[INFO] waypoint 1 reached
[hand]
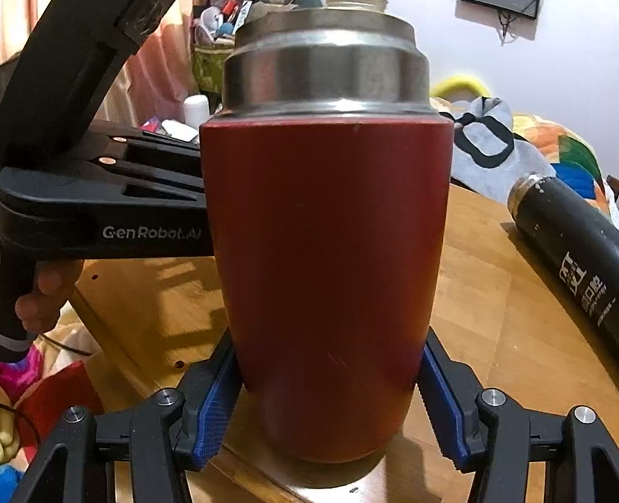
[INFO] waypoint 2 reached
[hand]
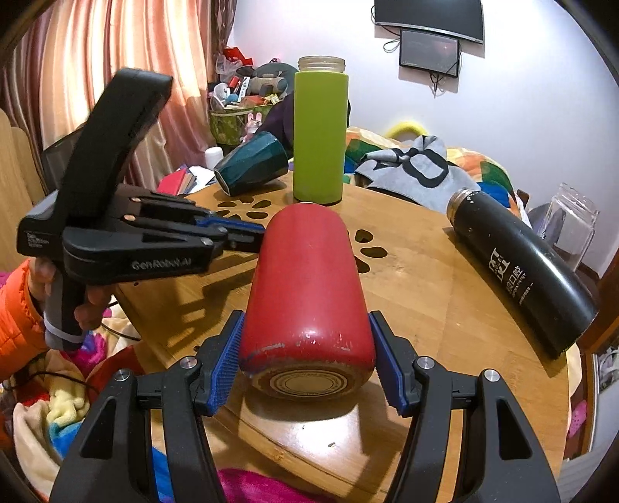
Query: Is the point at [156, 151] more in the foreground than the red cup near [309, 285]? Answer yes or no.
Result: No
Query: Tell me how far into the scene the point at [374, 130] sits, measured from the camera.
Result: 1.57 metres
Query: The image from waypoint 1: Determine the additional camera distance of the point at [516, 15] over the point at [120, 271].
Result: 0.85 metres
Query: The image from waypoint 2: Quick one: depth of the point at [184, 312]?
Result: 0.16 metres
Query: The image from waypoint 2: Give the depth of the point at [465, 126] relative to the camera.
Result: 1.17 metres
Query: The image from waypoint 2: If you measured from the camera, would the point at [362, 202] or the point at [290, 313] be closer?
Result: The point at [290, 313]
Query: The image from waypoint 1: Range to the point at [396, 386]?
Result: 0.09 metres
